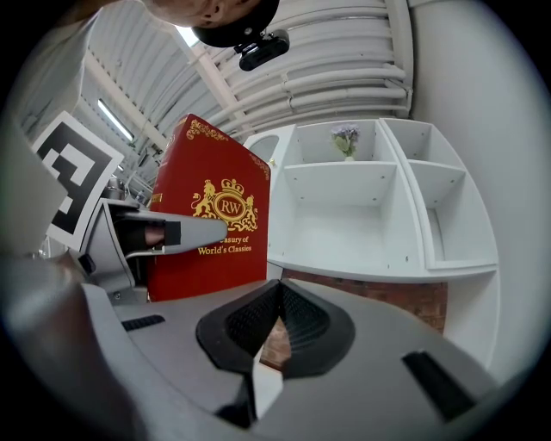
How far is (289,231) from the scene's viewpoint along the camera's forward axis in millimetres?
555

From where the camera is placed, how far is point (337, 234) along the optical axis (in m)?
0.510

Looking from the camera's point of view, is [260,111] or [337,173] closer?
[337,173]

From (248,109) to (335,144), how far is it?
1.454 meters

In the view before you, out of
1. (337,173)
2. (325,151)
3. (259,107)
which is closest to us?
(337,173)

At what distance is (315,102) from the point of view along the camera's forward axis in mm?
866

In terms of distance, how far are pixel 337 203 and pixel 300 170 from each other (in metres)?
0.241

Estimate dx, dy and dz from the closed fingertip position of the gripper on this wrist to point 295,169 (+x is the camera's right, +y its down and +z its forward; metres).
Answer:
(0.070, -0.225, 0.336)

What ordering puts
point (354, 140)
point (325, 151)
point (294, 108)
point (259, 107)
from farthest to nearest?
point (259, 107), point (294, 108), point (325, 151), point (354, 140)

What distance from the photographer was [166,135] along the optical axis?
1.653 m

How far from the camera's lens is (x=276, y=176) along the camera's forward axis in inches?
16.69

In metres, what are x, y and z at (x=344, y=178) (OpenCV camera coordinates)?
(0.234, -0.137, 0.415)

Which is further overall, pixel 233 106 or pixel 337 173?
pixel 233 106

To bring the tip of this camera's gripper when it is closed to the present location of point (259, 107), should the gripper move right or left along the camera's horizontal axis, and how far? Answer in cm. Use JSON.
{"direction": "left", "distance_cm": 20.8}

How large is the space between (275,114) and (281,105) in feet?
0.474

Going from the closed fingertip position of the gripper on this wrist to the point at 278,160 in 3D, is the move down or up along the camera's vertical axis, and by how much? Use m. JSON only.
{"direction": "up", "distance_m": 0.267}

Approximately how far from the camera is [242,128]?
1336 millimetres

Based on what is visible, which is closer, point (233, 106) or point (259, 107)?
point (233, 106)

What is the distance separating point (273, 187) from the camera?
404mm

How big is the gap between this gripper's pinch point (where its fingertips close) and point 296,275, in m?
0.501

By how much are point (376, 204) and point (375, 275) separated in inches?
14.71

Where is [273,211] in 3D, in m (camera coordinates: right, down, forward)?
(-0.014, -0.020, 0.403)

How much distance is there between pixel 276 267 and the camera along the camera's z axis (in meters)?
0.454

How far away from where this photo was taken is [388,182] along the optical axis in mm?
359

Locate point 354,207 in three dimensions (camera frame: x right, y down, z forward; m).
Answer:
(0.340, -0.048, 0.530)

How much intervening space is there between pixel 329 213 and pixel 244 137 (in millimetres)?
1493

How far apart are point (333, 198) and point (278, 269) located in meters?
0.367
